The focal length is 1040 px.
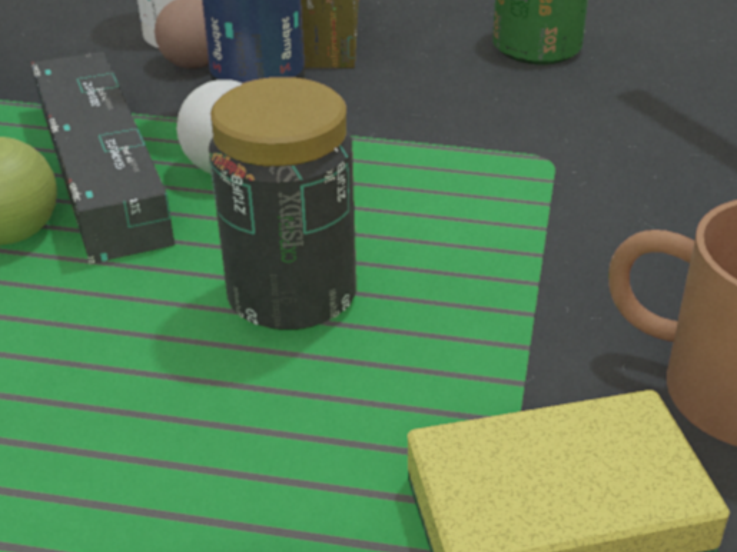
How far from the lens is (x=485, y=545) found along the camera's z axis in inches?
14.96

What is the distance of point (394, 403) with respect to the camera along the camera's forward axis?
1.578 ft

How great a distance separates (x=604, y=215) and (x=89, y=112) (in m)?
0.313

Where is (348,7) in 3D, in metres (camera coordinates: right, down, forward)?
(-0.014, -0.188, 0.735)

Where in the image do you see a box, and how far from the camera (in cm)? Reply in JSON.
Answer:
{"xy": [102, 159], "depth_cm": 59.2}

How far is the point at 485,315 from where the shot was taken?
531 mm

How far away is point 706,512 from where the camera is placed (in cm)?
38.9

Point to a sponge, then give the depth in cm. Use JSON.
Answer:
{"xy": [560, 499], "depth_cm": 39.6}

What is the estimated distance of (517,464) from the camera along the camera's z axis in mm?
412

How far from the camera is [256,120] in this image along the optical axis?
46.9 centimetres

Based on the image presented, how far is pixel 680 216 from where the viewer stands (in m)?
0.603

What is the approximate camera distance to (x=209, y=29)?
2.110 feet

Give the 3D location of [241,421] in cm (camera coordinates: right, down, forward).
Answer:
(-5.7, 6.5, 47.4)
